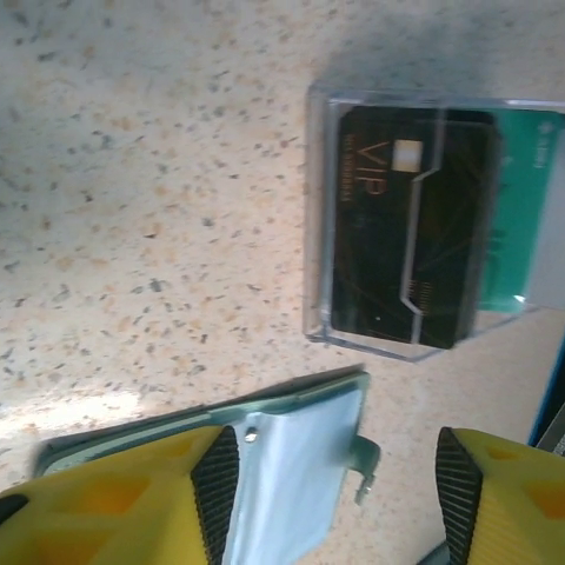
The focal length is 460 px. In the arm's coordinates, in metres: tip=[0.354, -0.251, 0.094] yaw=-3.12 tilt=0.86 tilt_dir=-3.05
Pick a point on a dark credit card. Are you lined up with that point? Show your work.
Dark credit card: pixel (390, 146)
Spot straight below the gripper: (138, 321)
Gap right in the image ~ 0.089 m
Gap up in the image ~ 0.046 m
Image right, in the arm's axes = (cos(yaw), sin(yaw)) = (cos(-3.12), sin(-3.12)) = (-1.000, -0.022)
Image up, in the arm's axes = (-sin(yaw), cos(yaw)) = (0.022, -1.000)
Move = gap right * image right + gap up * image up = 0.089 * (-1.000, -0.022) + 0.046 * (0.022, -1.000) = (-0.088, -0.048) m
Target = tip + move = (0.354, -0.251) + (-0.088, -0.048) = (0.266, -0.299) m
Distance to move = sqrt((-0.088)**2 + (-0.048)**2) = 0.100 m
Lined up (within 0.02 m)? 0.100 >= 0.02, so no
